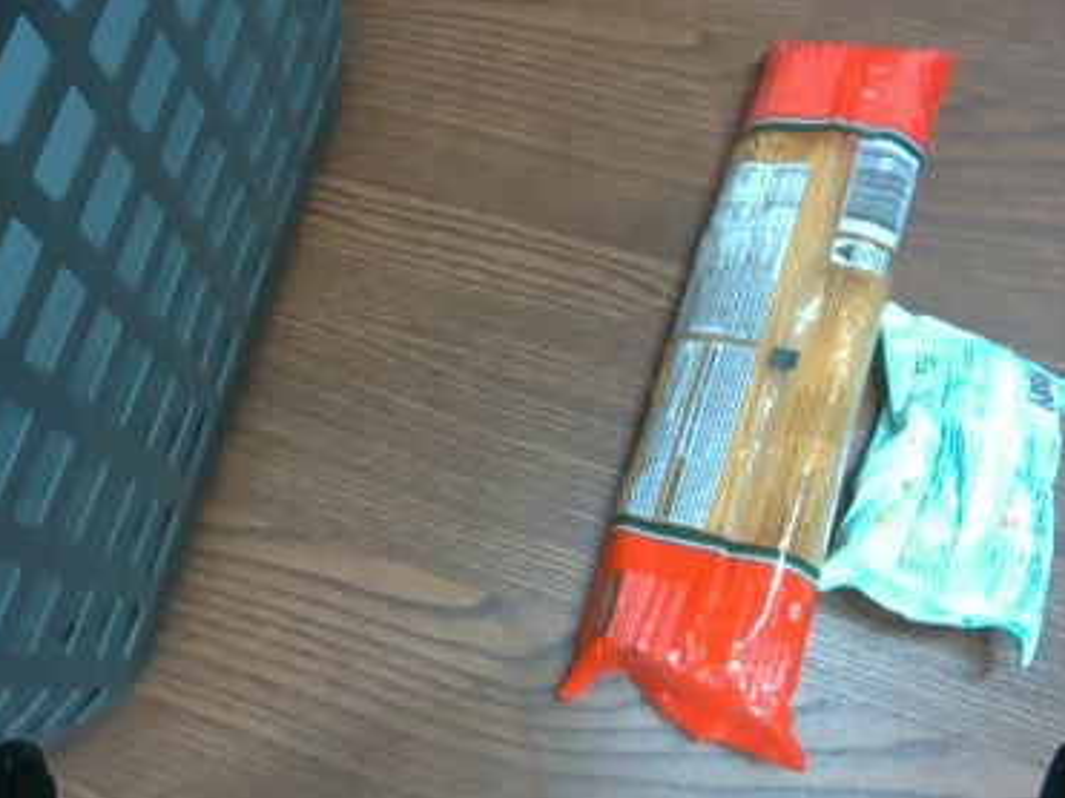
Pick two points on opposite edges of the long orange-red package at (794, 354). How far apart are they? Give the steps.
Actual size ≈ 28.1 cm
Opposite edges: (683, 726), (886, 50)
Apparent size = √((886 − 683)² + (726 − 50)²) = 706 px
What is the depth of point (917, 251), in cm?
40.0
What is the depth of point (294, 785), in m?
0.35
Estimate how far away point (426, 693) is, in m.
0.36
